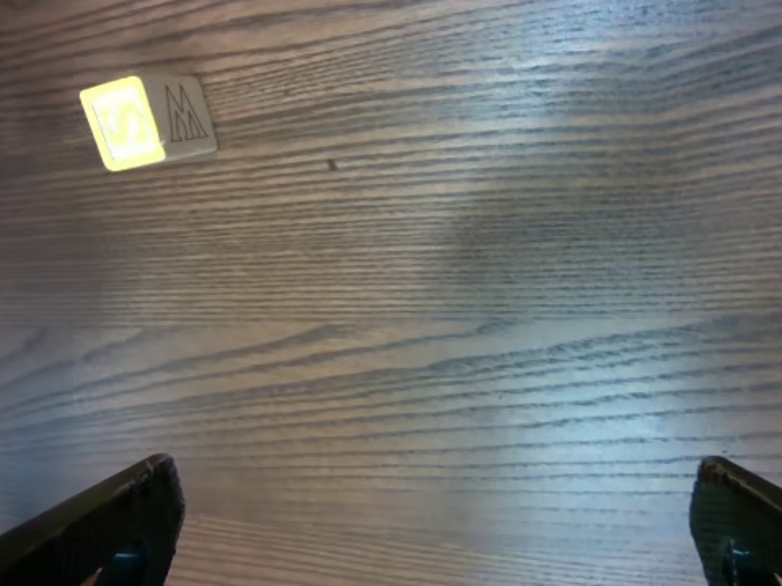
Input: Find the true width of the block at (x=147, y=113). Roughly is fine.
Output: about 4 cm
